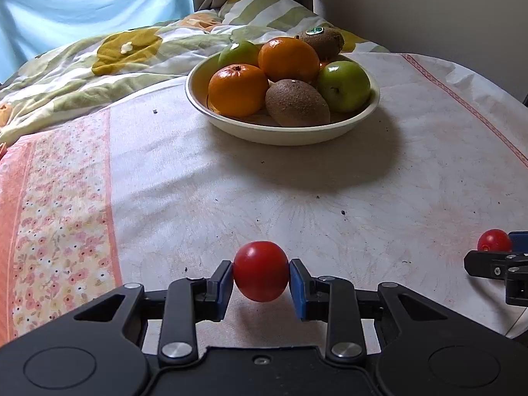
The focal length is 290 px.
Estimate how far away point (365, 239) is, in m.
0.197
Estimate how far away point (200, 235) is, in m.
0.200
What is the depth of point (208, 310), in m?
0.102
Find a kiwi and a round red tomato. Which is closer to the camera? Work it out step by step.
Kiwi: at (295, 104), depth: about 22.6 cm
Round red tomato: at (261, 269), depth: about 14.0 cm
Compare the depths: 14.0 < 22.6
Closer to the camera: round red tomato
